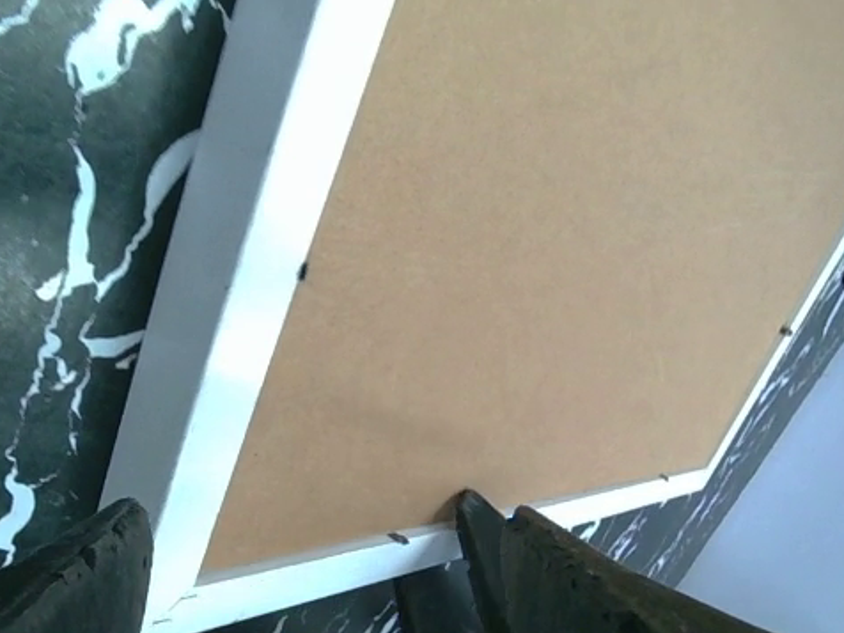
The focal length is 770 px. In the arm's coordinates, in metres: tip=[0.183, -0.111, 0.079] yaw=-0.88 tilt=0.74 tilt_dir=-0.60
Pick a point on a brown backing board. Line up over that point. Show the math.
Brown backing board: at (623, 140)
Where the gripper would land: (194, 403)
Gap right in the image ≈ 0.169 m
Gap up in the image ≈ 0.021 m
Image right, in the arm's axes = (cos(yaw), sin(yaw)) = (cos(-0.88), sin(-0.88)) = (0.637, -0.771)
Image up, in the arm's axes = (-sin(yaw), cos(yaw)) = (0.771, 0.637)
Move = gap right · image right + gap up · image up = 0.169 · (0.637, -0.771) + 0.021 · (0.771, 0.637) = (0.124, -0.117) m
New position = tip + move = (0.183, -0.111) + (0.124, -0.117) = (0.307, -0.228) m
Length of the move = √(0.124² + (-0.117)²) = 0.170 m
Lined up before moving (within 0.02 m)? 0.170 ≥ 0.02, so no
